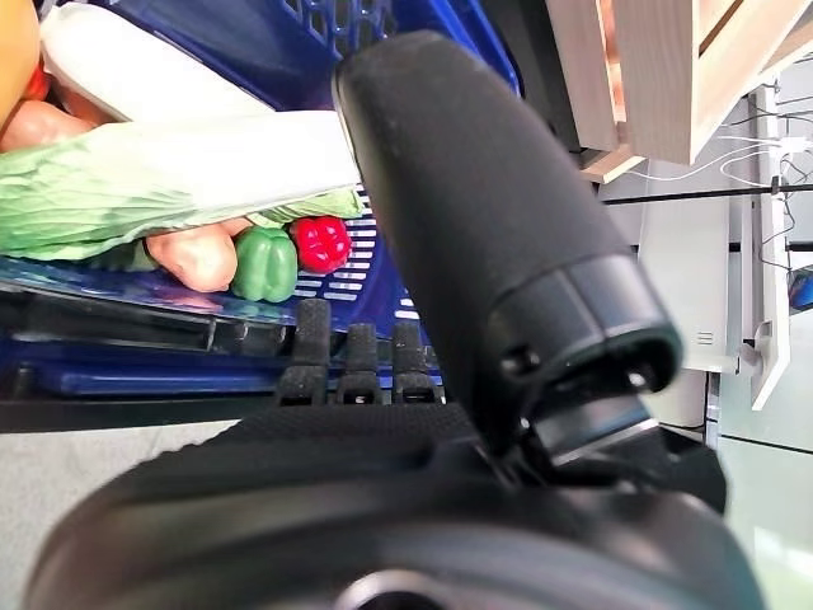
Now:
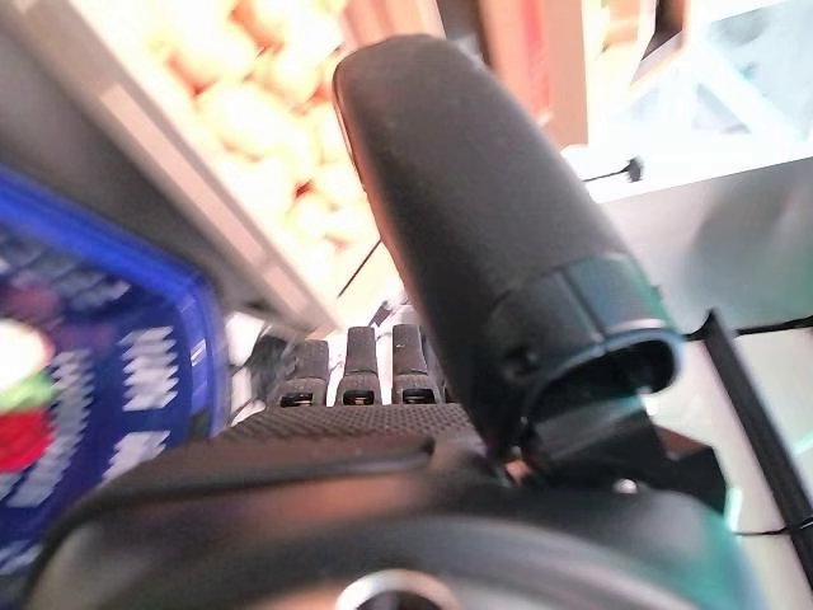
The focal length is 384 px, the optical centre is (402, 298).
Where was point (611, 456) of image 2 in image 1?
on the gripper
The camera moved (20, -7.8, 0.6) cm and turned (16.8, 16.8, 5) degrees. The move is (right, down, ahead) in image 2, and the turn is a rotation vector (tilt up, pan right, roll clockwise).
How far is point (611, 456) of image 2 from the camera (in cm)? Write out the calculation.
Match in image 1: it moves with the camera, so can't triangulate
Depth ≈ 5.6 cm
